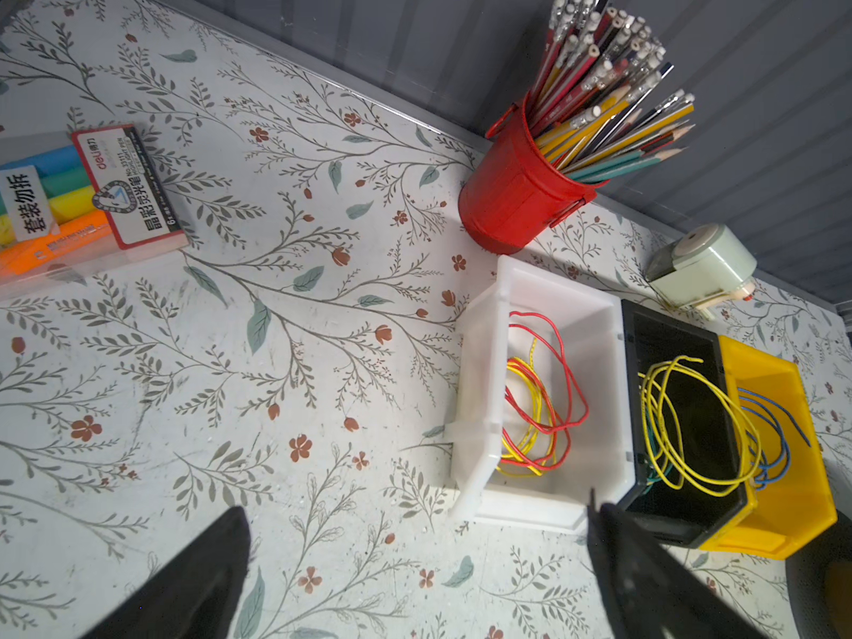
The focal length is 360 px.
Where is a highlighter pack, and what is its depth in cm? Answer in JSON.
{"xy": [66, 211], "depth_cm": 23.7}
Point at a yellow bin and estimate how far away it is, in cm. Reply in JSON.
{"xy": [772, 529], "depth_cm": 35.8}
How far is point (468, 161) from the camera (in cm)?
40.6
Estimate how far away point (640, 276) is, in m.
0.453
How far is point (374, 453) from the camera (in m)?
0.278
